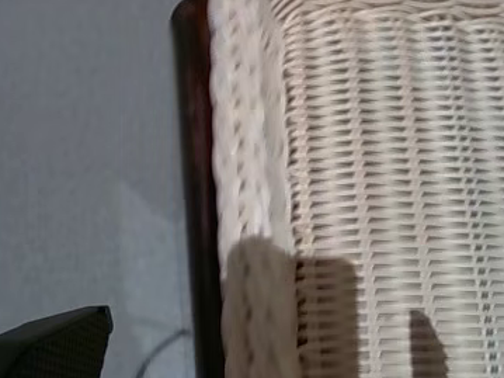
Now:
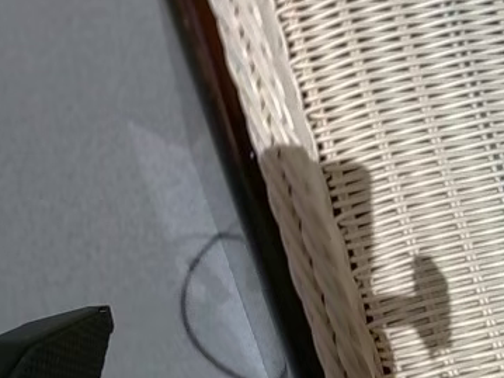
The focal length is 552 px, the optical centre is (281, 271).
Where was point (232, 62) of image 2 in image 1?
[219, 156]
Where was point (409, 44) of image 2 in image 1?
[417, 180]
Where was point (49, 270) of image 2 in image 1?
out of view
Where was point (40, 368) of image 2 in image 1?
on the gripper
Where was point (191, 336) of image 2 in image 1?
out of view
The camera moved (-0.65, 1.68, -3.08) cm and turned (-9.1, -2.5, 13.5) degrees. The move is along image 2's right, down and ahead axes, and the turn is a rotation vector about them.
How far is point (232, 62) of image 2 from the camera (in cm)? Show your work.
Match in image 1: (219, 156)
Lens distortion: small
Without the rotation = (219, 156) rotated by (9.1, 2.5, -13.5) degrees = (204, 78)
Shift in x = 204 - 232 = -28 px
Pixels from centre = 204 - 281 = -77 px
Depth = (focal length * move right - pixels from centre * move ahead) / shift = (552 * (-0.65) - (-77) * (-3.08)) / (-28) = (-358.8 - 237.16) / (-28) = -595.96 / (-28) = 21.3 cm
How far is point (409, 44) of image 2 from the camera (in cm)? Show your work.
Match in image 1: (417, 180)
Lens distortion: small
Without the rotation = (417, 180) rotated by (9.1, 2.5, -13.5) degrees = (412, 51)
Shift in y = 51 - 44 = 7 px, too small to triangulate
Depth by eye ~ 26.1 cm
